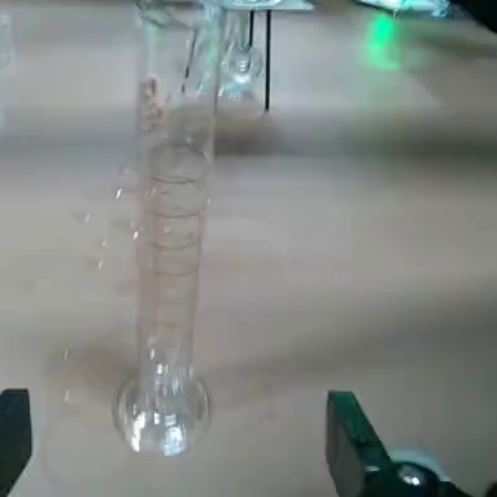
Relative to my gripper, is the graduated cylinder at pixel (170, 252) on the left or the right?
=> left
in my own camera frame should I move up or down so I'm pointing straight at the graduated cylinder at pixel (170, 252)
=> up
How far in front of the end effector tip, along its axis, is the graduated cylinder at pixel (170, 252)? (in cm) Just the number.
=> 11.4
